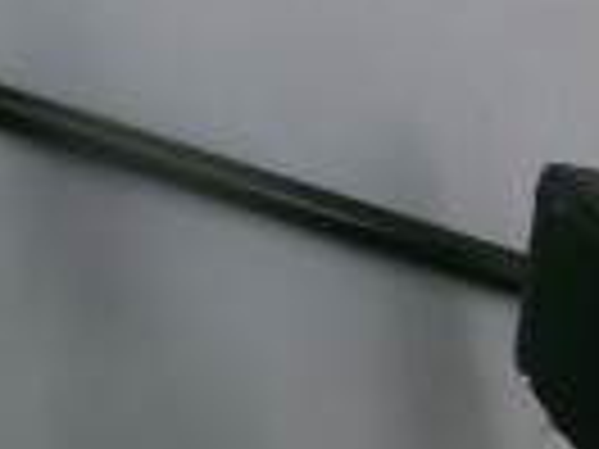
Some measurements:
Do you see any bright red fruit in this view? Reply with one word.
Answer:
No
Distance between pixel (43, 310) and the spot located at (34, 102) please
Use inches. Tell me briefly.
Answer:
Somewhere around 1.1 inches.
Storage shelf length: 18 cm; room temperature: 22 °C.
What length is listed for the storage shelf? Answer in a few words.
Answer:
18 cm
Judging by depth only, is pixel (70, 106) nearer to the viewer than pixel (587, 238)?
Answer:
No
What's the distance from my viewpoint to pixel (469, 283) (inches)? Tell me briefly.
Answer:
Its depth is about 5.4 inches.
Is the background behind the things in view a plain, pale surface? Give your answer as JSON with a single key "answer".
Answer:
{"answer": "yes"}
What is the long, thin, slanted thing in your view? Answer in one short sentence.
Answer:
It is a dark, slightly shiny rod or cable.
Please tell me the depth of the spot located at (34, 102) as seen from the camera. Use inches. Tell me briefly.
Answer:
Estimated at 4.9 inches.
